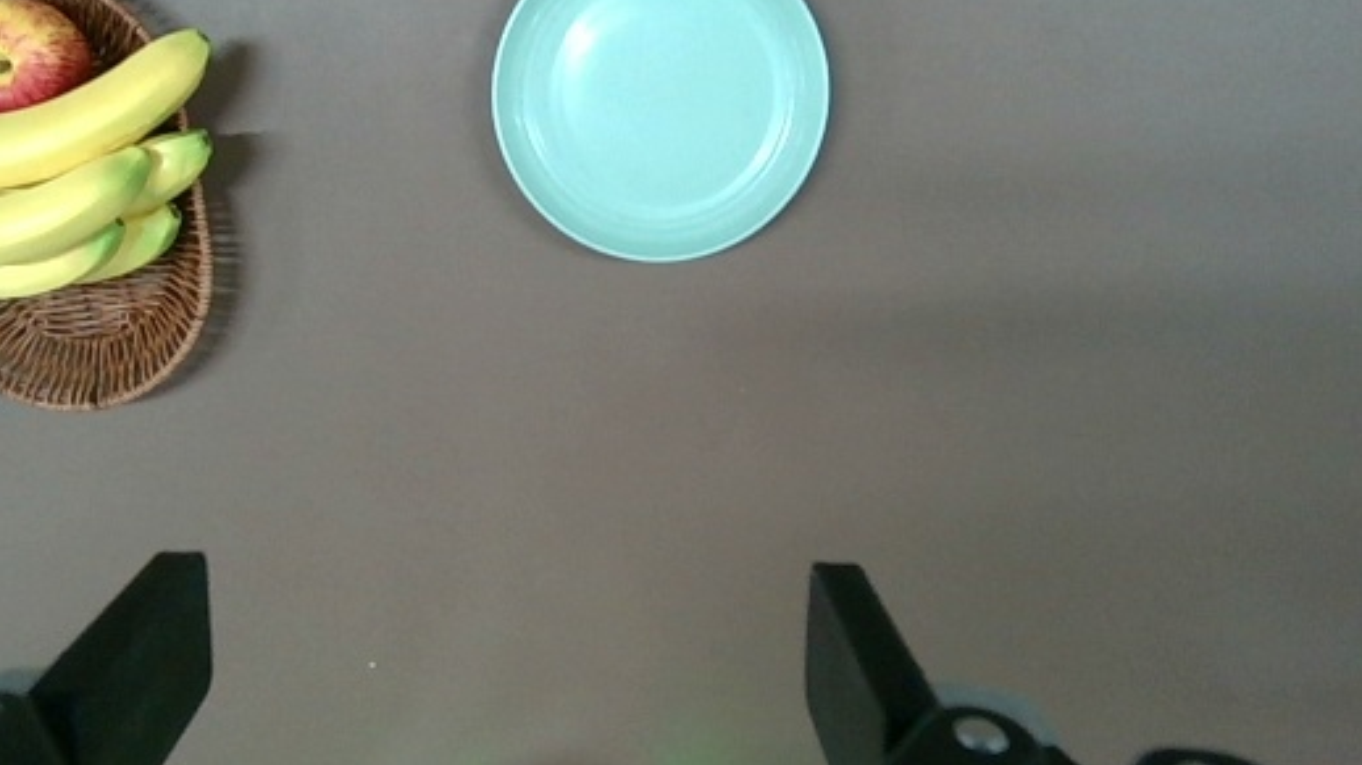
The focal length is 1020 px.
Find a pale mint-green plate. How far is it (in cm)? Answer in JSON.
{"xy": [663, 95], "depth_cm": 62.2}
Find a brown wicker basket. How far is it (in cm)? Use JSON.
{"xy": [69, 343], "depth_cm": 67.1}
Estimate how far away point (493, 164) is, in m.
0.642
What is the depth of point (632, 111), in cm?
62.5
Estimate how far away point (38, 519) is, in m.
0.707
